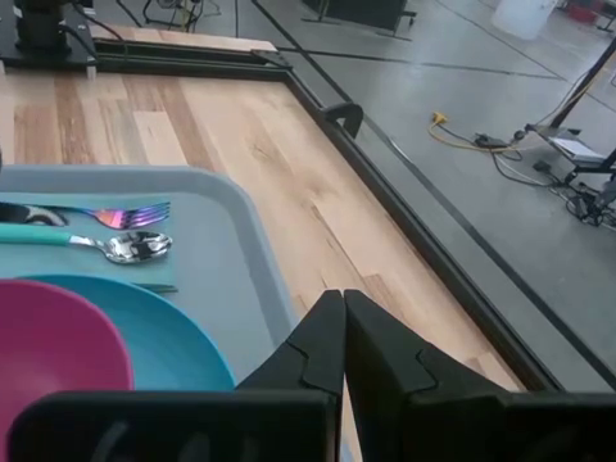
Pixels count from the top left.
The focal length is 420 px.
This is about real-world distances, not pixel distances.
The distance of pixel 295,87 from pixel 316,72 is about 2.687 metres.
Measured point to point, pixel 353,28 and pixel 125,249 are 4.380 metres apart.
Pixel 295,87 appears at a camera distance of 0.716 metres.
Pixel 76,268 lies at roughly 0.347 metres from the camera.
